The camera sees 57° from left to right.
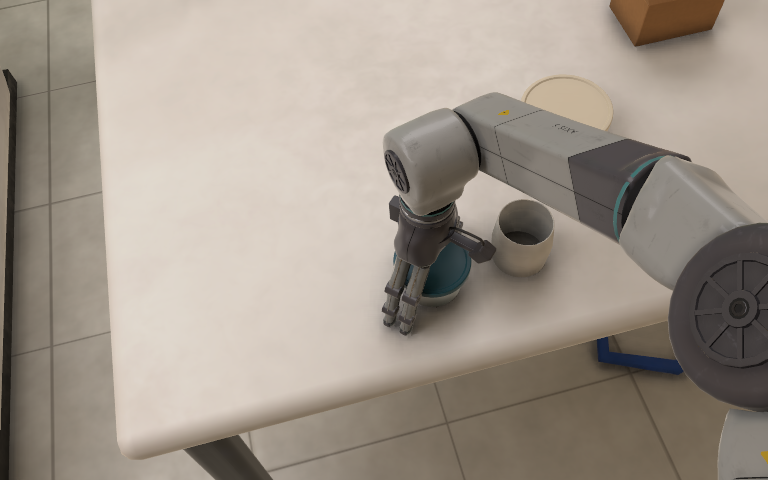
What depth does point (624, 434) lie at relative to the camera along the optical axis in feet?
5.29

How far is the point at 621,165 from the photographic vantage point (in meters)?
0.51

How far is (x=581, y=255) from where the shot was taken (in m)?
0.92

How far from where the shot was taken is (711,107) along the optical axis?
1035mm

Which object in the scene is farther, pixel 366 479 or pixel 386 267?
pixel 366 479

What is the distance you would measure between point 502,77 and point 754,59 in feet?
1.25

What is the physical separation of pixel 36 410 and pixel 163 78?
1.01 m

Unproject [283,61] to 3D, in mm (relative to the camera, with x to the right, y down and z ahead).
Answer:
(-158, -281, 1125)

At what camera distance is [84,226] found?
198.2 cm

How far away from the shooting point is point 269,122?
1.06 m

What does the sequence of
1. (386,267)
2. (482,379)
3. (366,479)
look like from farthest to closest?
(482,379)
(366,479)
(386,267)

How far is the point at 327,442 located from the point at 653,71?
1056 millimetres

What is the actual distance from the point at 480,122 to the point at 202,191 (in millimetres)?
485

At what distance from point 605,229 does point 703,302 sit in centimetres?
14.9

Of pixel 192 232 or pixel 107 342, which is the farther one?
pixel 107 342

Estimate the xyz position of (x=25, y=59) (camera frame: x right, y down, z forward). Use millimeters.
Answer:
(-1175, -592, 2340)

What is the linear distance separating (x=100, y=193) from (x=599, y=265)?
157.5 centimetres

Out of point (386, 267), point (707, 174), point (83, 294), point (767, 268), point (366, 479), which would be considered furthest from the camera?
point (83, 294)

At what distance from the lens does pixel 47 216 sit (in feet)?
6.58

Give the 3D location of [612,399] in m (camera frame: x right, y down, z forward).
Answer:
(0.530, 0.370, 1.656)

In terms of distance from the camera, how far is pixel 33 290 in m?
1.88

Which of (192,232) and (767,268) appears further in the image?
(192,232)

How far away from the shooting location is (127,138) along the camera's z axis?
1058 millimetres
